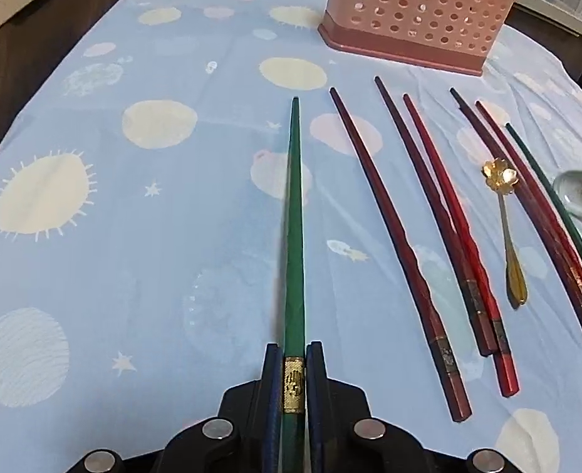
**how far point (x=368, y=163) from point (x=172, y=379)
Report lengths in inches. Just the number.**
6.4

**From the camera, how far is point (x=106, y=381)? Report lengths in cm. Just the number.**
13.2

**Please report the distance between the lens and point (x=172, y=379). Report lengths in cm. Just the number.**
13.8

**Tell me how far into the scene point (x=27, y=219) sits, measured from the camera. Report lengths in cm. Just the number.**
17.2

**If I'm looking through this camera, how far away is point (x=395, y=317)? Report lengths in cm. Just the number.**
16.9

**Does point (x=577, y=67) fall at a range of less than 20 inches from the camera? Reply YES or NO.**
NO.

